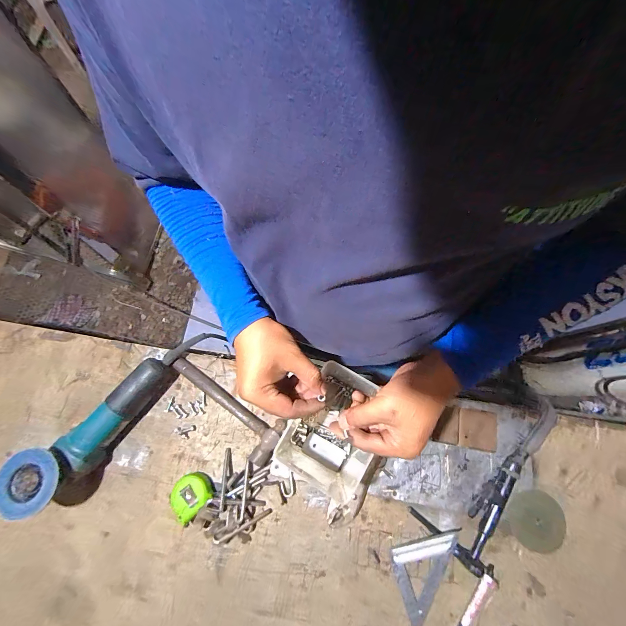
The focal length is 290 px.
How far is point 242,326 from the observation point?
330 mm

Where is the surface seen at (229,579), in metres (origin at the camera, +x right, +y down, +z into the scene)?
(-0.139, 0.444, 0.476)

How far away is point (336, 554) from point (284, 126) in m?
0.622

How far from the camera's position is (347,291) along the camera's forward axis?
0.876ft

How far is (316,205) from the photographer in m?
0.196

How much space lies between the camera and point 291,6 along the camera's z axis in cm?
12.1

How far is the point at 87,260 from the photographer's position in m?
1.451

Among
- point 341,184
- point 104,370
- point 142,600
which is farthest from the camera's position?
point 104,370

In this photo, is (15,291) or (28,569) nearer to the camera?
(28,569)

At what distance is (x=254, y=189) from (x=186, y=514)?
0.532 metres

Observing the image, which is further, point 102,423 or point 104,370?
point 104,370

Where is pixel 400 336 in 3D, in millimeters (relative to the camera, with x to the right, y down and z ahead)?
(98, 26, 321)

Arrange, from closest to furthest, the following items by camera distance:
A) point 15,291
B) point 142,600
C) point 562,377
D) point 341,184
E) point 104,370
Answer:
1. point 341,184
2. point 142,600
3. point 104,370
4. point 562,377
5. point 15,291

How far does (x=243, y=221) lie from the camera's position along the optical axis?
0.240m

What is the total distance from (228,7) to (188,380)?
1.865ft

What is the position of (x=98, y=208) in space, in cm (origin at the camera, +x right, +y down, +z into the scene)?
(-120.0, -58.3, 159.8)

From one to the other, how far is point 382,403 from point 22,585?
0.668m

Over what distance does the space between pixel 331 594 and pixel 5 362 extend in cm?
75.6

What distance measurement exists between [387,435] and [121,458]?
19.91 inches

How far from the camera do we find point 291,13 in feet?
0.403

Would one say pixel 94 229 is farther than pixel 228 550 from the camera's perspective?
Yes

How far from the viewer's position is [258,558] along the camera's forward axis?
1.608 feet

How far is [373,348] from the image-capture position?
355 millimetres
